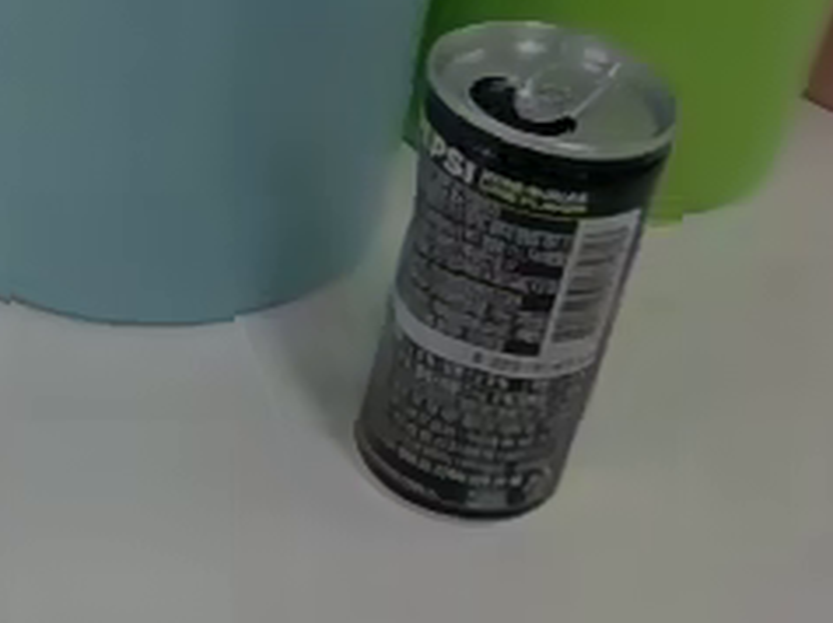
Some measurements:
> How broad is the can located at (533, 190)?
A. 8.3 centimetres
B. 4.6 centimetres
B.
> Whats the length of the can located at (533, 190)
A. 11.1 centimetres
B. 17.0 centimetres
A.
